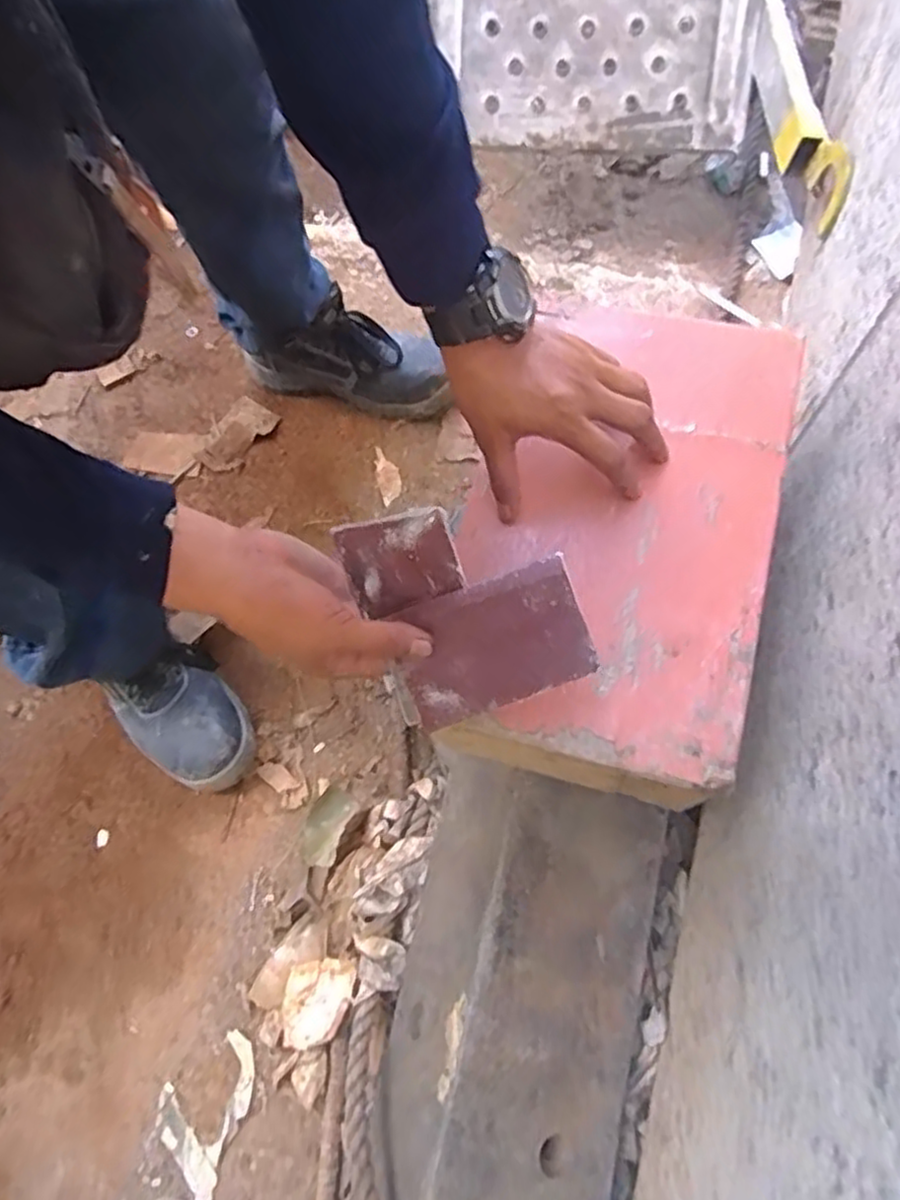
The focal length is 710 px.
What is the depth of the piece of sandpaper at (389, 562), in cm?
44.3
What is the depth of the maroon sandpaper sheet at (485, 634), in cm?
43.5
